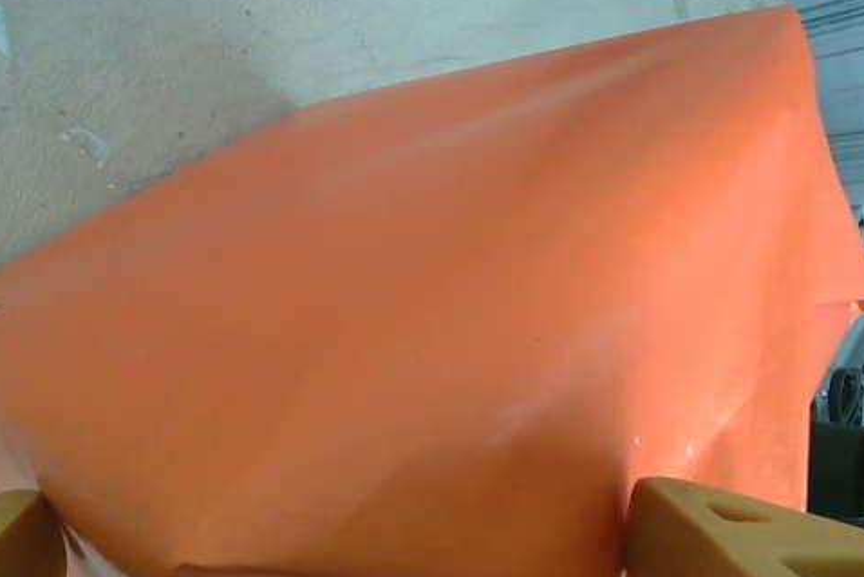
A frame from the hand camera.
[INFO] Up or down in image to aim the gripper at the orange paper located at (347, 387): up
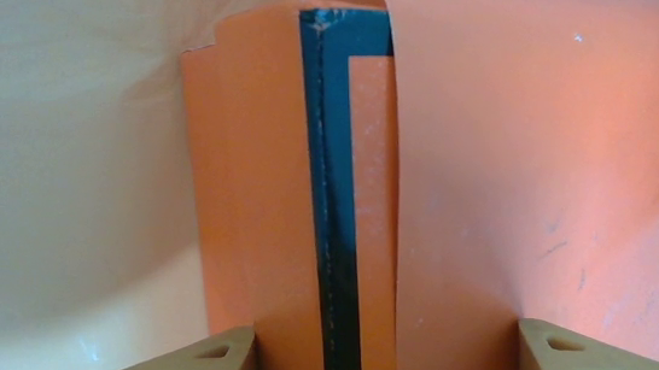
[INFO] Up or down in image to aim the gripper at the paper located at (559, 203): up
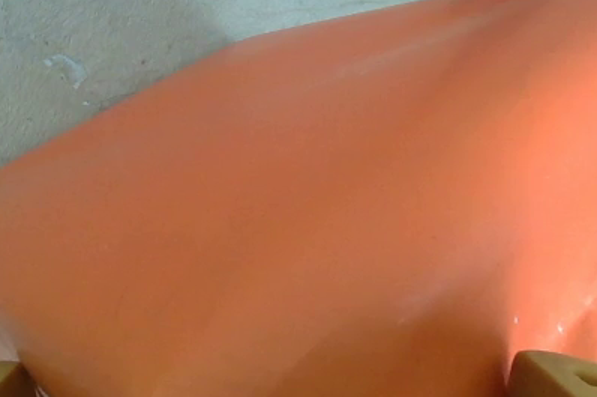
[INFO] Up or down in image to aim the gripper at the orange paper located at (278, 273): up
